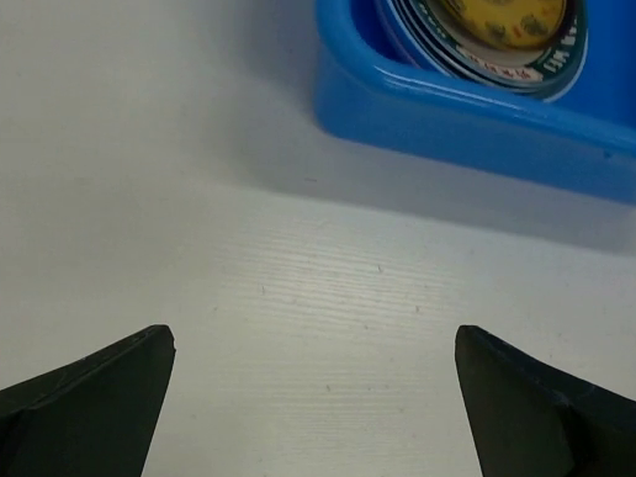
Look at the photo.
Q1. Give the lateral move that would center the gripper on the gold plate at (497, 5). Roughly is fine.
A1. 0.13m to the right

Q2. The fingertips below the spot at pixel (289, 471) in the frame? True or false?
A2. False

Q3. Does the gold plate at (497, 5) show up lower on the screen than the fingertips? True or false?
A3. False

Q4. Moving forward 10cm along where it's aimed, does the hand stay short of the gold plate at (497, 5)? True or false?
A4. True

